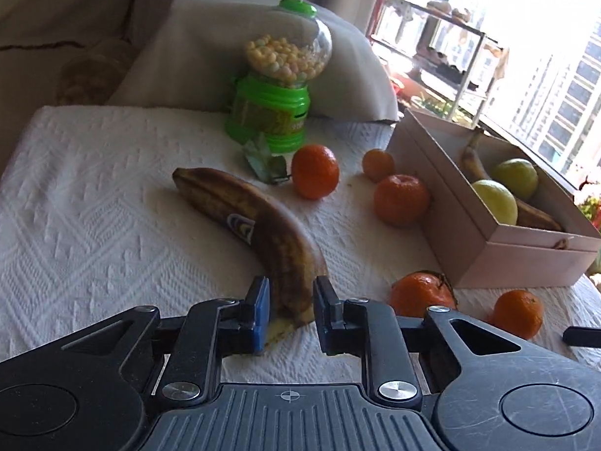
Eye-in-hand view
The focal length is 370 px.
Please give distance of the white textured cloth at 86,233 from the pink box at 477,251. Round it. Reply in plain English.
27 centimetres
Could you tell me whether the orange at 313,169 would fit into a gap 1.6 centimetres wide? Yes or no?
No.
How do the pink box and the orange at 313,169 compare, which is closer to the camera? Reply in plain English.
Pretty sure it's the pink box.
